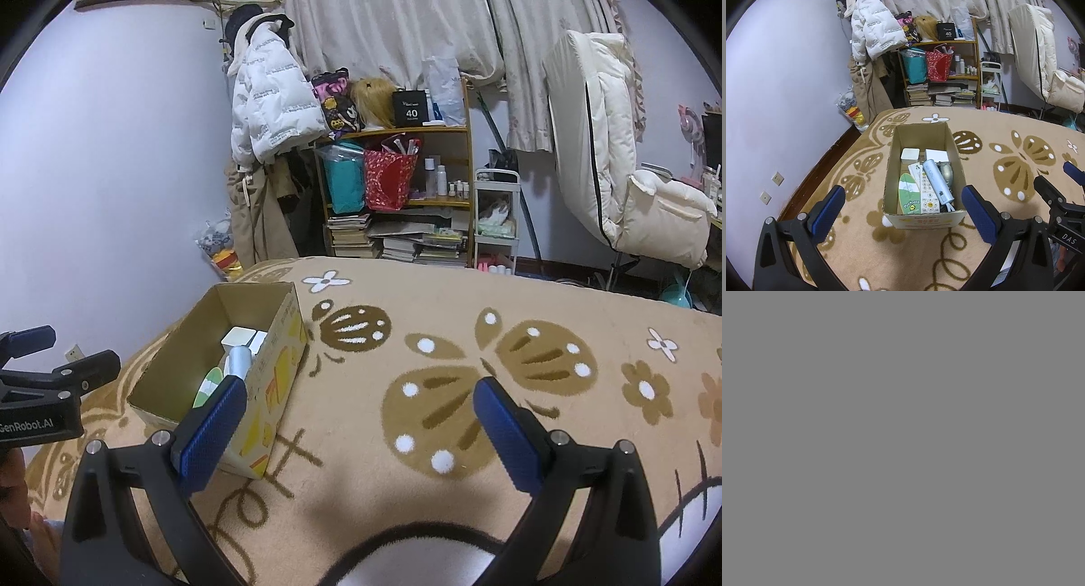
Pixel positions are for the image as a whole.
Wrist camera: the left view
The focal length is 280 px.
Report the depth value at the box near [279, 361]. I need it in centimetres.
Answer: Looks like 31.8 centimetres.
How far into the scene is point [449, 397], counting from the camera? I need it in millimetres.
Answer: Around 313 millimetres.
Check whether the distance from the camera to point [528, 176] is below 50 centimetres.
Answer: no
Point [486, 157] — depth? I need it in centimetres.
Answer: 110.9 centimetres, roughly.
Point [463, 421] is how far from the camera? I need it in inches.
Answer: Maybe 11.0 inches.
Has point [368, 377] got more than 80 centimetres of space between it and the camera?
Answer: no
